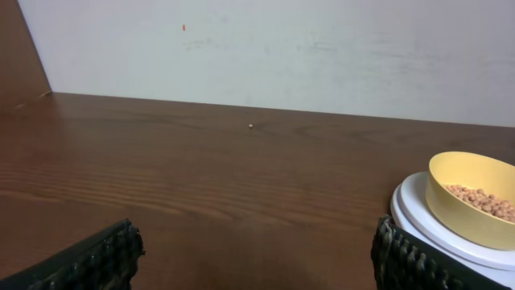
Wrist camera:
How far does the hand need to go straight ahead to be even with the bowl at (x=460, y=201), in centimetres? 12.3 centimetres.
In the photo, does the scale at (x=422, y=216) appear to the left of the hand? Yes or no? No.
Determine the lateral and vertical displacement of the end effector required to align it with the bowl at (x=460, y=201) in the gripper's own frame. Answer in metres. 0.188 metres to the right and 0.081 metres down.
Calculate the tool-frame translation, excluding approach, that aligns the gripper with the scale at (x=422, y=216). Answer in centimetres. 17.9 centimetres to the right and 12.2 centimetres down.
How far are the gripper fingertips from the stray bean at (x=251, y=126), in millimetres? 437 millimetres.
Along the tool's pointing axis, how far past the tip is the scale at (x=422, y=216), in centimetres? 15.1 centimetres.
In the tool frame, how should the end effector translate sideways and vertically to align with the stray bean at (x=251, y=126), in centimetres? 1.7 centimetres to the left and 12.6 centimetres down.
